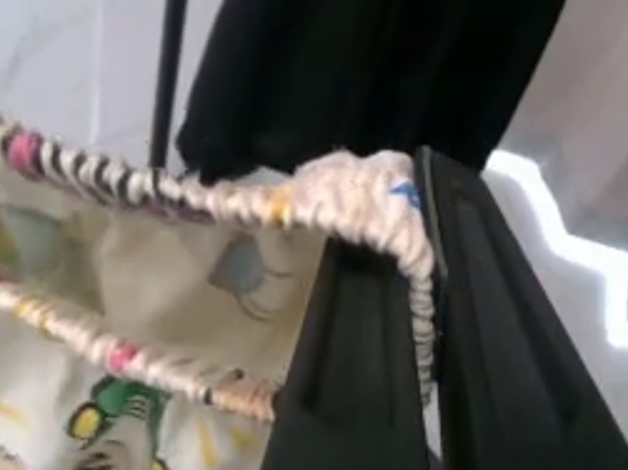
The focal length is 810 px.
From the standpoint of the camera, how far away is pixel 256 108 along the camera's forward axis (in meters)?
0.543

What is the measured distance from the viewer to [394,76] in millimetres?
630

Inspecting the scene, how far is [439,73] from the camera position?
66.6 cm

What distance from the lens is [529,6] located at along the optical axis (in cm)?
65.8

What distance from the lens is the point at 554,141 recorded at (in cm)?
139.4

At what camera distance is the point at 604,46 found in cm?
123.8

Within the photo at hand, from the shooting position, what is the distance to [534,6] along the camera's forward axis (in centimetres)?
66.1

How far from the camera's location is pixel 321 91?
54.5 cm
